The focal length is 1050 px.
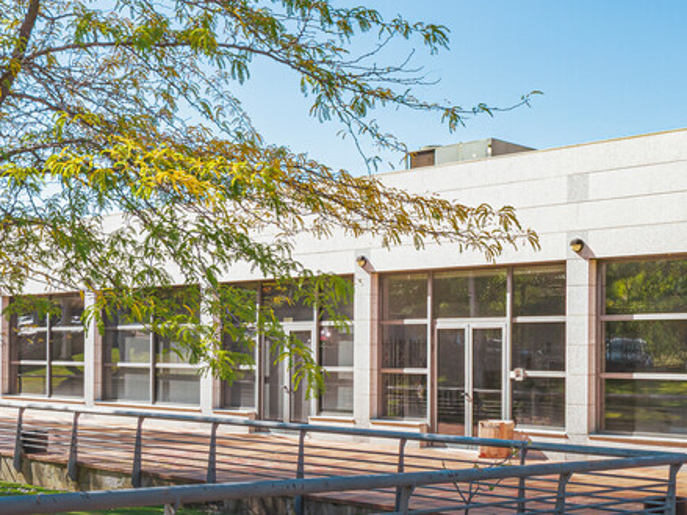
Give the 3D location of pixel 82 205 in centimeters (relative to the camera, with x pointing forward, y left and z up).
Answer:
(823, 198, 40)

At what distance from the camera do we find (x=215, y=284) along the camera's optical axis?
8.01 m

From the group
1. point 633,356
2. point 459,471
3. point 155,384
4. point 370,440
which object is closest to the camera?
point 459,471

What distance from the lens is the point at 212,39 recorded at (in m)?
7.41

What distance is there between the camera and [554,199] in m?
16.4

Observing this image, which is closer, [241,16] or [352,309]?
[241,16]

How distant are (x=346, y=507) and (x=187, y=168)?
5.80 metres

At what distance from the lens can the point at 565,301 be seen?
1627 cm

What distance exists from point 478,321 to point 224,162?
11184 mm

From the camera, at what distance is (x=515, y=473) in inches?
283

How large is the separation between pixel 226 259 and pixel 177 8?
200cm

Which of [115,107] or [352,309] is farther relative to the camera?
[352,309]

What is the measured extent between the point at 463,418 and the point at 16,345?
1511 centimetres

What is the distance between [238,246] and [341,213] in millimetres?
844

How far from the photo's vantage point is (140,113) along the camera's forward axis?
857cm

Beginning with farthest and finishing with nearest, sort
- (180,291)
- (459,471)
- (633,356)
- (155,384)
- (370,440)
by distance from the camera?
(155,384)
(370,440)
(633,356)
(180,291)
(459,471)

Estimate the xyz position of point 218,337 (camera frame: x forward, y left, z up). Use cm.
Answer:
(855, 99, -64)

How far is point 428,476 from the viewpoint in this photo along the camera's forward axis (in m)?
6.38

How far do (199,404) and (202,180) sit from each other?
54.4 ft

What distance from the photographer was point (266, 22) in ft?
25.6

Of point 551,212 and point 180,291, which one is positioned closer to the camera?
point 180,291

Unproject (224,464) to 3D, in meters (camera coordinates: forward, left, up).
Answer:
(14.41, 1.58, -2.77)

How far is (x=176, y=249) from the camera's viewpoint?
807 cm
